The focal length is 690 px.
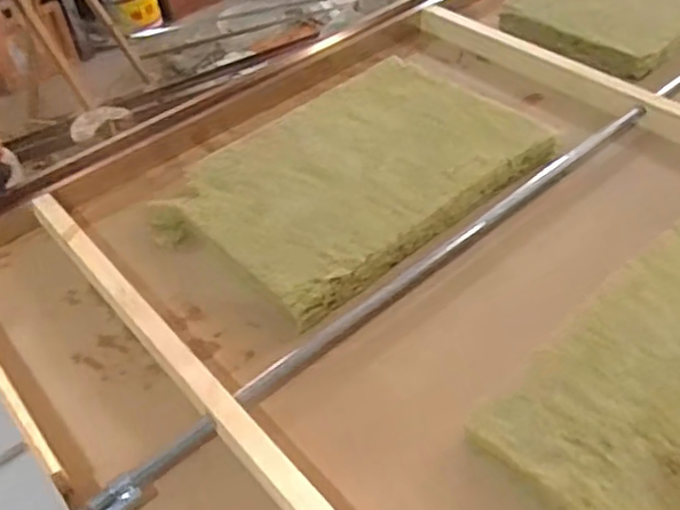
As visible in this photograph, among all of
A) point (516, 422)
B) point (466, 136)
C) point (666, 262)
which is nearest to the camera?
point (516, 422)

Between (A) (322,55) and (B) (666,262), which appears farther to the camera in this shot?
(A) (322,55)

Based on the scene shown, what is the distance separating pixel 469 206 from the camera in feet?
2.983

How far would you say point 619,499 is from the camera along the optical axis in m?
0.567

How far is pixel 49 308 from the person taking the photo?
2.788 ft

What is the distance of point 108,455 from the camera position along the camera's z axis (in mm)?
693

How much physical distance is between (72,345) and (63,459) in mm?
154

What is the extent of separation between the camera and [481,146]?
3.062 feet

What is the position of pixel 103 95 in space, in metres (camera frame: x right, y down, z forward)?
(-0.951, -0.643, 2.764)

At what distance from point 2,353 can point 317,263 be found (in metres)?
0.379

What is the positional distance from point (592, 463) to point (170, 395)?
16.72 inches

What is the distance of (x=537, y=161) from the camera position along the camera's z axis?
949mm

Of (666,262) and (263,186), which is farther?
(263,186)

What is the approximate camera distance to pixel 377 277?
31.93 inches

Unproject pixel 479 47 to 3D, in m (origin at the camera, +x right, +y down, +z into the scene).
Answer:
(0.248, -0.370, 1.223)

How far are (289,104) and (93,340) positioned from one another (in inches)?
20.62

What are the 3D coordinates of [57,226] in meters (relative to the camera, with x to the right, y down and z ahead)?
(-0.366, -0.036, 0.892)

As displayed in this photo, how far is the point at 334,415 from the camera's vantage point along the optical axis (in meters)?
0.728

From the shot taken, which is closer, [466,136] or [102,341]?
[102,341]

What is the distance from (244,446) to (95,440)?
17.8 centimetres

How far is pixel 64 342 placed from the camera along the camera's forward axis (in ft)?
2.653

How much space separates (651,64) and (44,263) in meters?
0.972

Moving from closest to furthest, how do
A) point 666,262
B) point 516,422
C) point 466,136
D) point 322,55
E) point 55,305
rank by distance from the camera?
1. point 516,422
2. point 666,262
3. point 55,305
4. point 466,136
5. point 322,55
